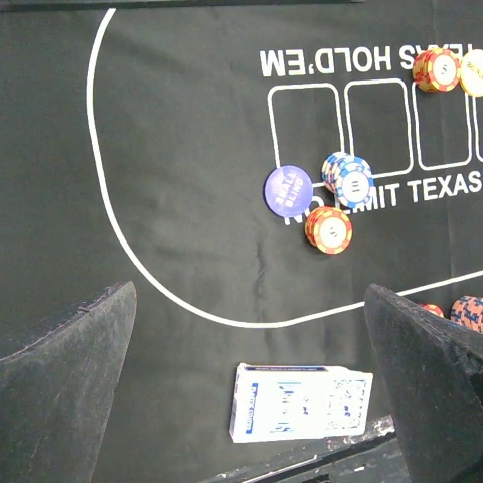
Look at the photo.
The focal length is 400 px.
Query: From the wrist camera view, is the yellow disc at <477, 64> on the gripper's left side?
Result: No.
Query: Give the along-axis distance from the fingertip plane to the yellow disc at <477, 64>. No need to be exact.
Result: 0.33 m.
